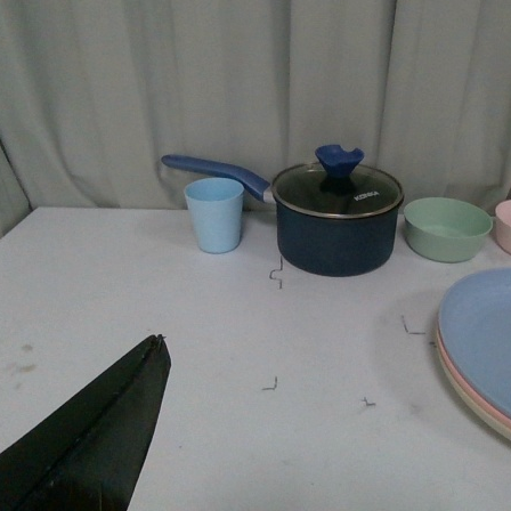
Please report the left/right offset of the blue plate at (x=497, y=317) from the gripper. right 0.200 m
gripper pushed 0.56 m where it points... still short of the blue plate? no
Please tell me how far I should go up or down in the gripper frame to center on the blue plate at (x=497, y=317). down 0.242 m
